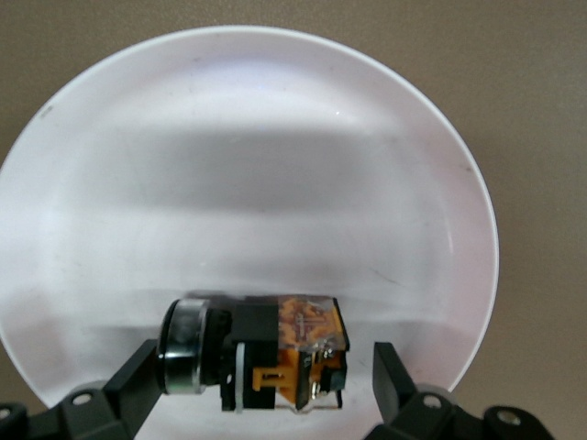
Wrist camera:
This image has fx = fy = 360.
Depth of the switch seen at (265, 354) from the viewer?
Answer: Around 11.9 centimeters.
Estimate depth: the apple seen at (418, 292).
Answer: I can't tell, because I don't see any apple.
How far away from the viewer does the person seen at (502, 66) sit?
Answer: I can't answer that: there isn't a person in the photo.
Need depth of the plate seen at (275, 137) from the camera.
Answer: About 12.6 centimeters.
